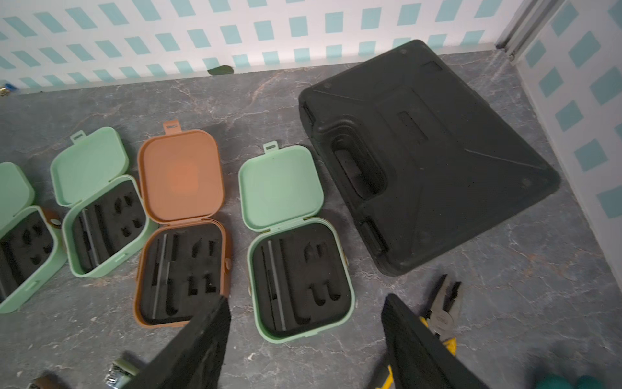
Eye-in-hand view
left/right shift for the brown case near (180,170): 168 millimetres left
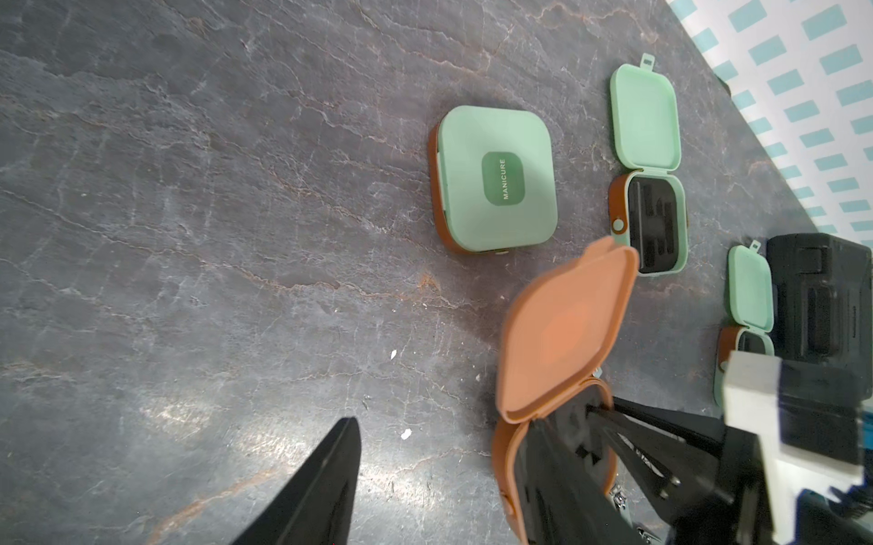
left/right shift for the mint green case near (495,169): 45 millimetres right
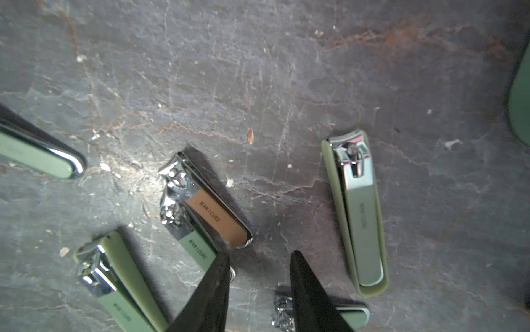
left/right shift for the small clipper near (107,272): 76 millimetres left
